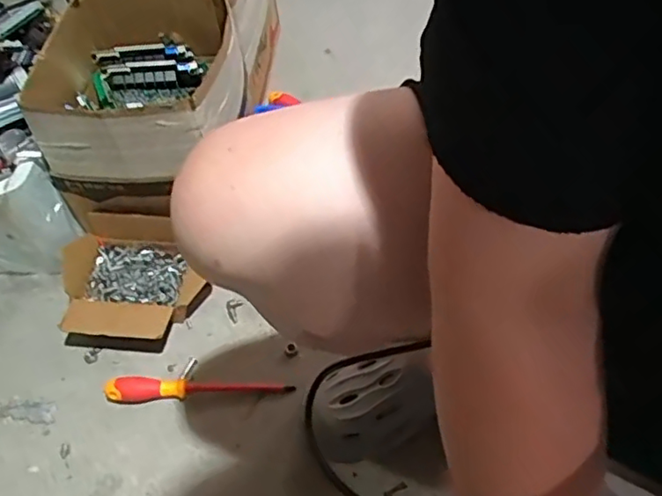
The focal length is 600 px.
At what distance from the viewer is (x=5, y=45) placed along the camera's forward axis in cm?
79.6

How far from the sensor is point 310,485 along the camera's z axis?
0.758m

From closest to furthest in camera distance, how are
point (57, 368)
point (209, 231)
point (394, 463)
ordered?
1. point (209, 231)
2. point (394, 463)
3. point (57, 368)

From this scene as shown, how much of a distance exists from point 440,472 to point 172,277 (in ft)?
1.521

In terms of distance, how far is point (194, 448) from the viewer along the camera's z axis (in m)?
0.782

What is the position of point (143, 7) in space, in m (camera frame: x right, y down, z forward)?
(-0.269, -0.346, 0.850)

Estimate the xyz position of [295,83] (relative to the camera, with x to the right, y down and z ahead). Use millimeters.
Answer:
(-73, -331, 1208)

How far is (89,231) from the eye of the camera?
901 millimetres

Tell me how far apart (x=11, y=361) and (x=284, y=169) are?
643mm

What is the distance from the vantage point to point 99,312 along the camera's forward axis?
0.842 metres

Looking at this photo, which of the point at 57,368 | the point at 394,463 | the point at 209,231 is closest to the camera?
the point at 209,231

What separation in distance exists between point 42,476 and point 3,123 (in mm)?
476

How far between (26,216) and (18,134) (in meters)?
0.113

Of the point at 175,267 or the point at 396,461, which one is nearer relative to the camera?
the point at 396,461

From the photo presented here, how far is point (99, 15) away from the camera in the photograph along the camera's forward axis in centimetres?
82.7

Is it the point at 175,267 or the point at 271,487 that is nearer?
the point at 271,487

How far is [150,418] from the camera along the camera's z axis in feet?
2.622

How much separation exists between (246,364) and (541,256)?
60.9 centimetres

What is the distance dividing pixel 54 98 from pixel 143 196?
0.607 ft

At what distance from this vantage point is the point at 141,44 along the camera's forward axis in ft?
2.787

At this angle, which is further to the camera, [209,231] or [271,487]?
[271,487]

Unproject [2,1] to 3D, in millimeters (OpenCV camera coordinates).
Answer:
(-524, -393, 933)

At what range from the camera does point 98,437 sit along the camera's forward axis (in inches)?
30.85
